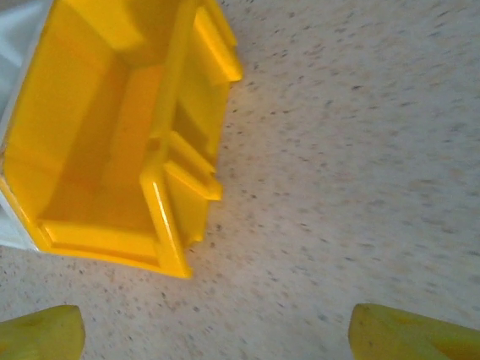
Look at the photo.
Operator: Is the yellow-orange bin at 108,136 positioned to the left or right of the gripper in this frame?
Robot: left
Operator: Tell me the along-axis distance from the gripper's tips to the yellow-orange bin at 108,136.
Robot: 19.5 cm
